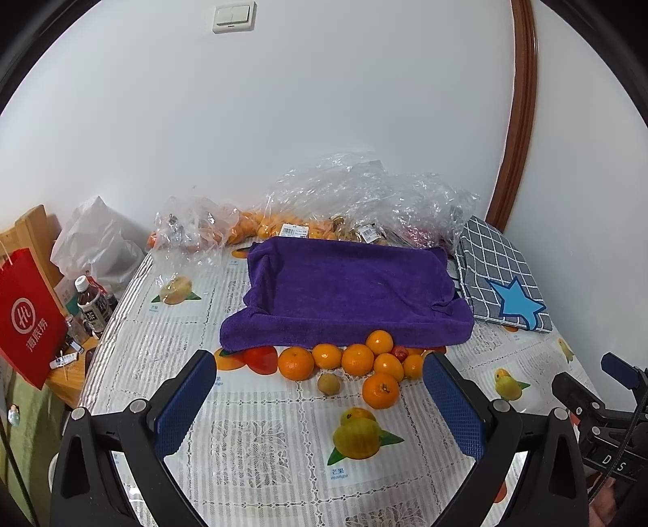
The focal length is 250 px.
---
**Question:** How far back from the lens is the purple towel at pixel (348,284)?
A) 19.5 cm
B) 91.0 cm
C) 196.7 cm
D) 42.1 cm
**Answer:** D

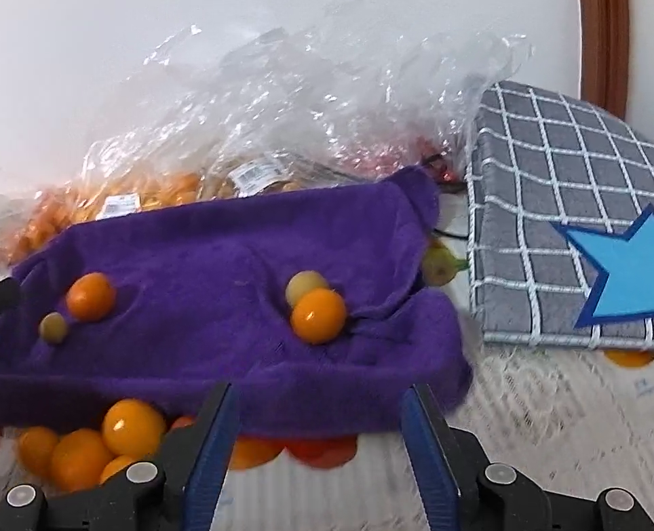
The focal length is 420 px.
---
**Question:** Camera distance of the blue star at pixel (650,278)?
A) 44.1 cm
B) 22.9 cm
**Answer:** B

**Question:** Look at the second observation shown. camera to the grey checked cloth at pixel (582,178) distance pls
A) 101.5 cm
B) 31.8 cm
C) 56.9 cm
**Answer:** B

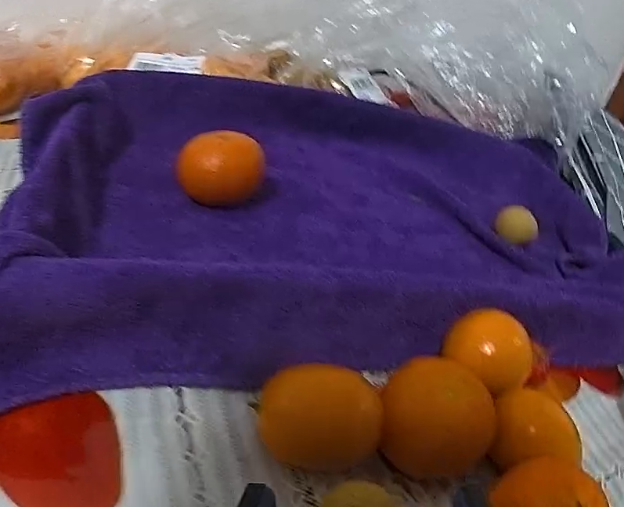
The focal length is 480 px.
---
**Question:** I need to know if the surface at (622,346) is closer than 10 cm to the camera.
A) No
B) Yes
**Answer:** A

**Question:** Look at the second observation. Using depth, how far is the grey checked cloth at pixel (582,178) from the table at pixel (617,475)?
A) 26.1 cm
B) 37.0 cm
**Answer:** A

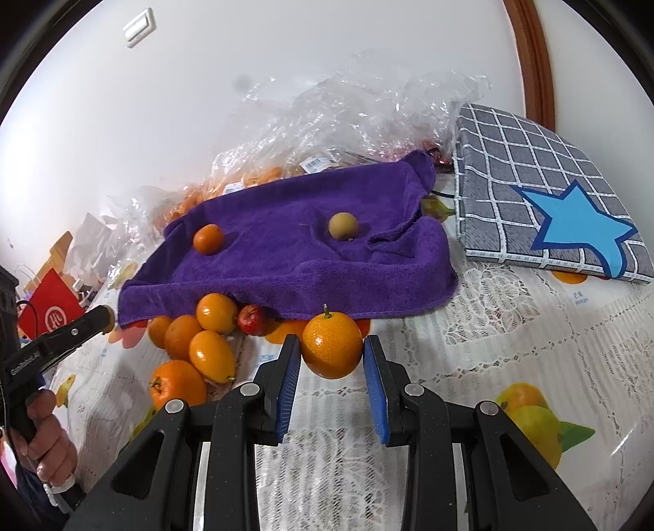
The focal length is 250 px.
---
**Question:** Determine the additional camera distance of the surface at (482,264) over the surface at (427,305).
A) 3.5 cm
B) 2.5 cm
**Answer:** B

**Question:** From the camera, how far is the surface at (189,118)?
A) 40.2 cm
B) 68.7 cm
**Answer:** A

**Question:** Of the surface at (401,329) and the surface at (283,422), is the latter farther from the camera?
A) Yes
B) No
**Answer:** B

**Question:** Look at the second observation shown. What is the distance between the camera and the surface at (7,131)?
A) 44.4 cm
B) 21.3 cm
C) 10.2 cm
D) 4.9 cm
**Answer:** A

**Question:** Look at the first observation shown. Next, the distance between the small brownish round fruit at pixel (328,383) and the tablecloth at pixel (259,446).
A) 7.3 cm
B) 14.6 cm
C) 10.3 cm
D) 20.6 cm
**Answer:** C

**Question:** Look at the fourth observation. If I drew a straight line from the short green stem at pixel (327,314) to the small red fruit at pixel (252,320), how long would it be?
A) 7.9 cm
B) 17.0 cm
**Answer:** A

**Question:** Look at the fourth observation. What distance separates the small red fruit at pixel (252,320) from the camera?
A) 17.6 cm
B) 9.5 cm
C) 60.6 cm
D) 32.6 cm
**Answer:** A

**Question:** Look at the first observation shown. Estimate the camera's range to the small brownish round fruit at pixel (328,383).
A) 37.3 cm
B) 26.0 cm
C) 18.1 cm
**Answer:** B

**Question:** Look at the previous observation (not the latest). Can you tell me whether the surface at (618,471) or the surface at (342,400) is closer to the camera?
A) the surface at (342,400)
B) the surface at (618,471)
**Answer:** A

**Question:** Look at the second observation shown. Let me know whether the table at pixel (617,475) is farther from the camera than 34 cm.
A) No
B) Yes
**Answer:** A

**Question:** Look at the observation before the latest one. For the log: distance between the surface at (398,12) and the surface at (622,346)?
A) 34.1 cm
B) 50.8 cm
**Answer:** A

